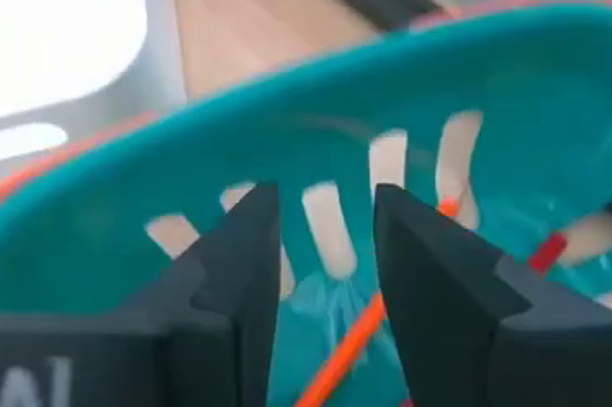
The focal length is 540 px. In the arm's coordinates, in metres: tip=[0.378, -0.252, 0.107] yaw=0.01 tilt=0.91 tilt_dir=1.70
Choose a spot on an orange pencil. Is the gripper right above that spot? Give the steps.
Orange pencil: at (354, 335)
Going straight down, the gripper lands at: (348, 325)
Offset right in the image ≈ 0.002 m
Offset up in the image ≈ -0.004 m
Image right, in the arm's axes = (cos(yaw), sin(yaw)) = (cos(0.01), sin(0.01)) = (1.000, 0.010)
Image up, in the arm's axes = (-sin(yaw), cos(yaw)) = (-0.010, 1.000)
Move = offset right · image right + offset up · image up = 0.002 · (1.000, 0.010) + (-0.004) · (-0.010, 1.000) = (0.002, -0.004) m
New position = tip + move = (0.378, -0.252) + (0.002, -0.004) = (0.380, -0.256) m
Length of the move = √(0.002² + (-0.004)²) = 0.004 m
Lined up (within 0.02 m)? 0.004 < 0.02, so yes
